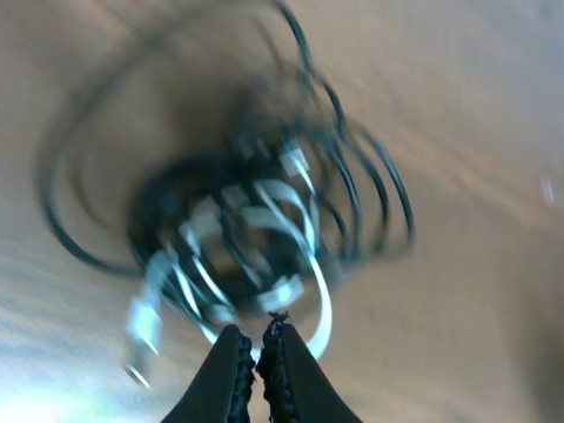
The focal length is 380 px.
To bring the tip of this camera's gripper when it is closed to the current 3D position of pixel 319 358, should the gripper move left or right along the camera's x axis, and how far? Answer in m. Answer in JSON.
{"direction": "right", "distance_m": 0.031}

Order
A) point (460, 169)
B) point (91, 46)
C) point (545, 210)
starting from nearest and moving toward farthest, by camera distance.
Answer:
point (91, 46) < point (460, 169) < point (545, 210)

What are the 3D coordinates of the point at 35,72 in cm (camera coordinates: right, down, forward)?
(-13.7, -7.7, 20.3)

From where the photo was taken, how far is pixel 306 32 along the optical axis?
289 mm

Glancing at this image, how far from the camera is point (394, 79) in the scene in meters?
0.321

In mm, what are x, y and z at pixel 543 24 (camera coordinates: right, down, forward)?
(289, -208, 436)

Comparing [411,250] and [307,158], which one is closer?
[307,158]

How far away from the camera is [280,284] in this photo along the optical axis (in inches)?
9.51

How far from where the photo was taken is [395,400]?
27.5 centimetres

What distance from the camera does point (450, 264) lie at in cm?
31.8

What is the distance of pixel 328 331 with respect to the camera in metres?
0.259

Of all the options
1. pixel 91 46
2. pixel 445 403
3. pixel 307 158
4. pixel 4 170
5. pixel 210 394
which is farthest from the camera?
pixel 445 403

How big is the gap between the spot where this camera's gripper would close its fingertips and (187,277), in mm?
129

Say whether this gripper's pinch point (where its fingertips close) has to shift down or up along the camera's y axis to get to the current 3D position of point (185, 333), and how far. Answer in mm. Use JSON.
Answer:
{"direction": "down", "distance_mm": 37}

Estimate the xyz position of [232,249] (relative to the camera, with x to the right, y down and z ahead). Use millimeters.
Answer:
(-31, 24, 235)

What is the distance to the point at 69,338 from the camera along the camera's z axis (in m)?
0.192

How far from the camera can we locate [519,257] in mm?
357

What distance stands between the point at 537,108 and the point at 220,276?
378 mm

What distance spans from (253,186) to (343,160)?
0.254 ft

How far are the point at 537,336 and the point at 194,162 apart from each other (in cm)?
33.8

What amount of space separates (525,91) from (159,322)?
0.414 metres

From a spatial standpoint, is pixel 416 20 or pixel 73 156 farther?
pixel 416 20

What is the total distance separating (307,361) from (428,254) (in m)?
0.259

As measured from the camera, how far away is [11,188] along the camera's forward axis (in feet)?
0.622

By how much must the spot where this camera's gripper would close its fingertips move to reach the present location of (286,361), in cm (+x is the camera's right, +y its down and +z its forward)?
(0.7, -0.5, -2.2)

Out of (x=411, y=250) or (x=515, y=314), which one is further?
(x=515, y=314)

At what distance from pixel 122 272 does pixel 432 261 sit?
232mm
